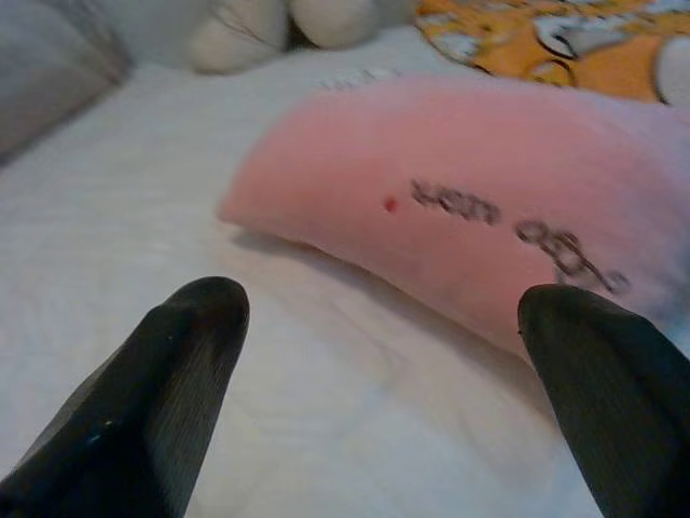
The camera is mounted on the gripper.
<question>I want to know how far the pillow at column 453, row 204 is from the camera. I need it in centimeters.</question>
<answer>25.7</answer>
<question>Estimate the distance from the camera to pixel column 496, row 282. I need it in centimeters.</question>
<answer>24.2</answer>
<question>Which has more distance from the camera: pixel column 428, row 132 or pixel column 533, row 267?</question>
<answer>pixel column 428, row 132</answer>
<question>please estimate depth for pixel column 630, row 367
I need it in centimeters.</question>
<answer>6.6</answer>
<question>How far is pixel column 63, row 23 located from the pillow at column 453, row 204, in centimeters?</question>
<answer>109.1</answer>
<question>Calculate the distance from pixel column 672, row 138 to pixel column 428, row 132. I need it in centimeters.</question>
<answer>14.1</answer>
